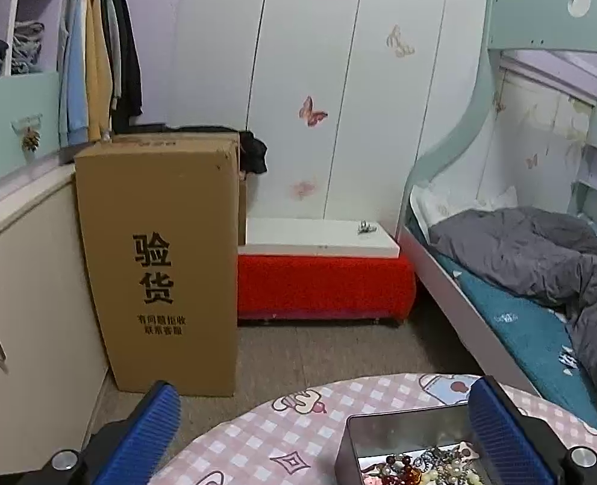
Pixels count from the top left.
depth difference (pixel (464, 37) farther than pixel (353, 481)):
121.7 centimetres
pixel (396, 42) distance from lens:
144.3 centimetres
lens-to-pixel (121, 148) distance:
89.6 centimetres
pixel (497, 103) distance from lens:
157.9 centimetres
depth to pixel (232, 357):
117.0 centimetres
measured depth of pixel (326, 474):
27.3 centimetres
